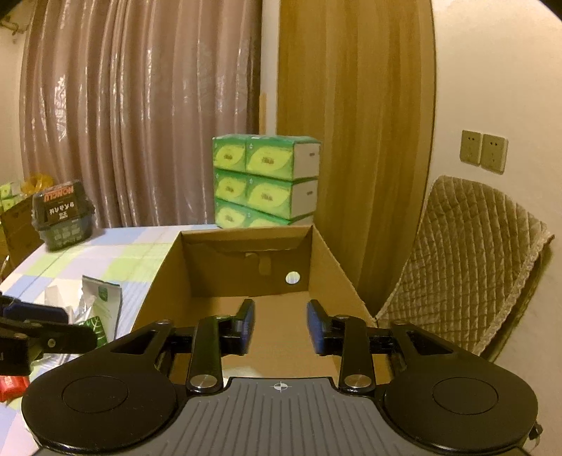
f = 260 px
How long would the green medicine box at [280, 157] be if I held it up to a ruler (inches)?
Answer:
roughly 6.2 in
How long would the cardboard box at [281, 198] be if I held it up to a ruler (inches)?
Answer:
roughly 6.1 in
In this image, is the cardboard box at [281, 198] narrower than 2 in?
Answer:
no
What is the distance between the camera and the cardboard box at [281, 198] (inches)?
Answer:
roughly 20.7 in
